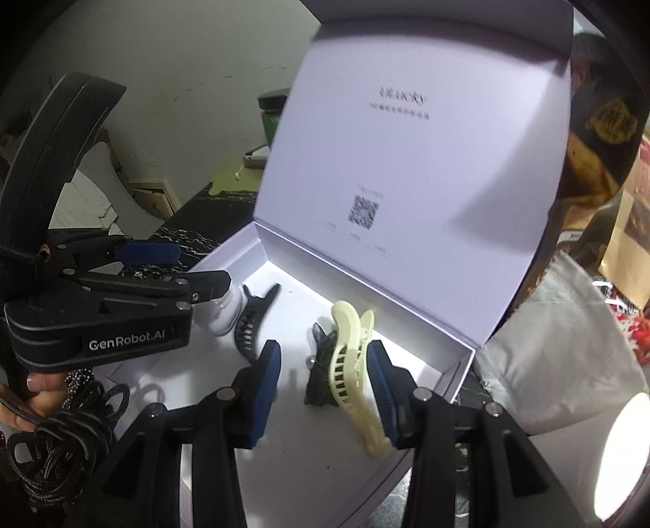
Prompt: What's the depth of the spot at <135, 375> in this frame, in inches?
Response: Roughly 7.4in from the viewpoint.

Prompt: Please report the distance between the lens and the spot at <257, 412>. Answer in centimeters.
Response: Its depth is about 7.5cm.

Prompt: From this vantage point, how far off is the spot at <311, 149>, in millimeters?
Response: I'd say 180mm.

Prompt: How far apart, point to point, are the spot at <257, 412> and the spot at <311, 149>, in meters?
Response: approx 0.183m

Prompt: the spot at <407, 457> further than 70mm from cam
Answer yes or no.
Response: yes

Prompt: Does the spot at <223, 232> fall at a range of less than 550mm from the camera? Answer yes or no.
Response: yes

